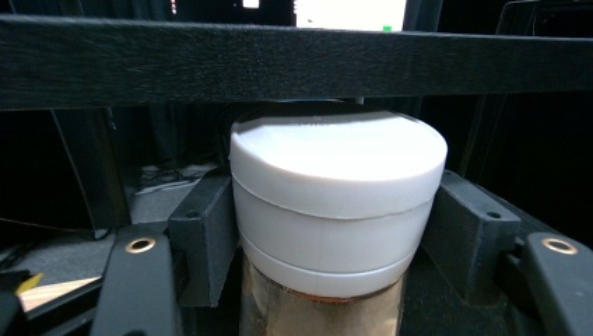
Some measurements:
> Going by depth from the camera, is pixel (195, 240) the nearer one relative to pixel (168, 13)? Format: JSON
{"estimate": true}
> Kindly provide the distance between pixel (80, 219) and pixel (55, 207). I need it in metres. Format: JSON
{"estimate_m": 0.10}
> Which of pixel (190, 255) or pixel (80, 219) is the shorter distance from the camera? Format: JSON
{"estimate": "pixel (190, 255)"}
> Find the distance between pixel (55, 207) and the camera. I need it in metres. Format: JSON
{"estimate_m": 1.24}
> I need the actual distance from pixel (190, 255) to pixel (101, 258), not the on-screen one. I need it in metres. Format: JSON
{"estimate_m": 1.47}
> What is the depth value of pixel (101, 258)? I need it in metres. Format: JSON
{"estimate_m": 1.26}
